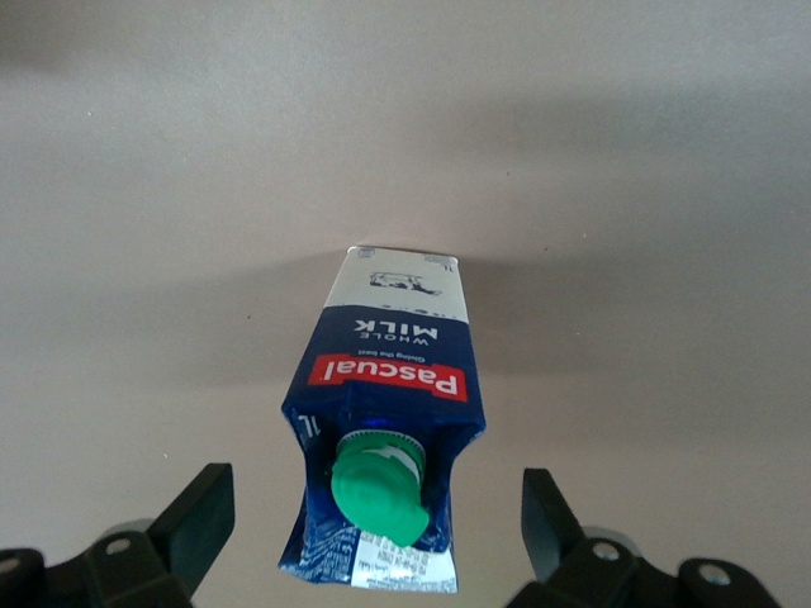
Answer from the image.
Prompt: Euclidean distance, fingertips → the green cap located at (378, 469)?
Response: Distance is 1.4 cm.

